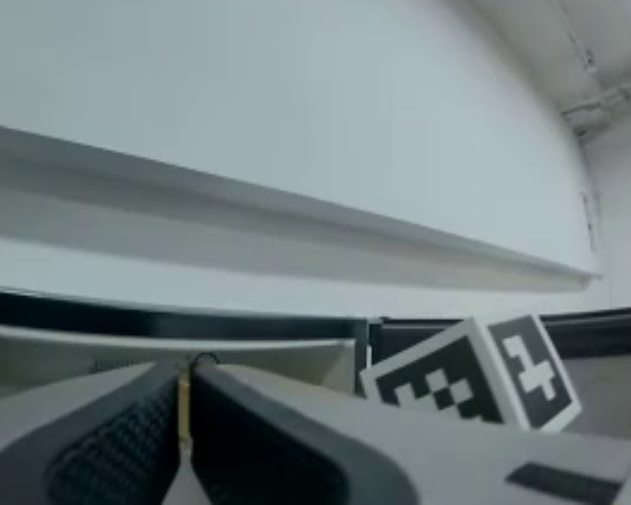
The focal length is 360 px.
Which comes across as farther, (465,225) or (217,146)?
(465,225)

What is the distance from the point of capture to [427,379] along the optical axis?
17.3cm

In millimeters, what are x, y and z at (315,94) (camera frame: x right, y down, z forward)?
(17, -382, 847)

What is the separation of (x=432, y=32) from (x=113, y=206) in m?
1.53

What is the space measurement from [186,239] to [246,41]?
1.541 feet

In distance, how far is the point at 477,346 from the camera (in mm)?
165

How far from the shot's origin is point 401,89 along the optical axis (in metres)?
1.15

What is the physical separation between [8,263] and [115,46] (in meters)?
0.45

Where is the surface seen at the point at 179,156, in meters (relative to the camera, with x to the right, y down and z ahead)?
(-0.228, -0.166, 0.574)

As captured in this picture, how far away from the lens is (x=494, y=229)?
4.882 feet

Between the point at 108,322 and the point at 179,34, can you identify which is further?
the point at 179,34

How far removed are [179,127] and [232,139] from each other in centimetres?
11.2

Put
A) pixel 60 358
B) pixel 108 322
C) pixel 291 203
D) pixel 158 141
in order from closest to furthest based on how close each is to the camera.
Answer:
pixel 108 322, pixel 60 358, pixel 158 141, pixel 291 203

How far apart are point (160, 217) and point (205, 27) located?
0.43 m

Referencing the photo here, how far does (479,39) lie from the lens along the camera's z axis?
196.0 centimetres

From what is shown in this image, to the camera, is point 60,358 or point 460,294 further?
point 460,294

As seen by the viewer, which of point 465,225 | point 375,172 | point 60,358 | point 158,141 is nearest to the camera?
point 60,358

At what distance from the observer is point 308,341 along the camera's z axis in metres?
0.38

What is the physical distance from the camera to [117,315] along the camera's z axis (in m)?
0.24

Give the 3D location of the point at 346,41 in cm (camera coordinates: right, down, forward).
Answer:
(12.6, -60.8, 98.9)

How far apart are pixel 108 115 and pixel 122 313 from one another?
41.2 cm

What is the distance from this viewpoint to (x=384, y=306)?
116.6 centimetres

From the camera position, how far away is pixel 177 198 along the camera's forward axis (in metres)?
0.72
